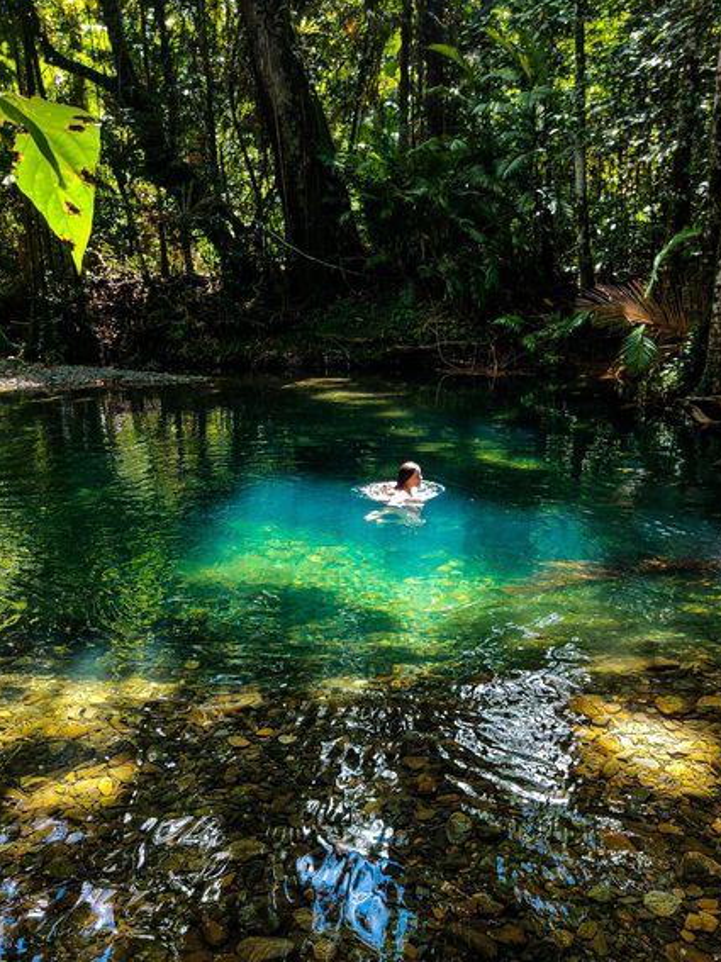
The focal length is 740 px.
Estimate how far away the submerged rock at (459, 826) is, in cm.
293.9
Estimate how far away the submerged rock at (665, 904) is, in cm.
253.1
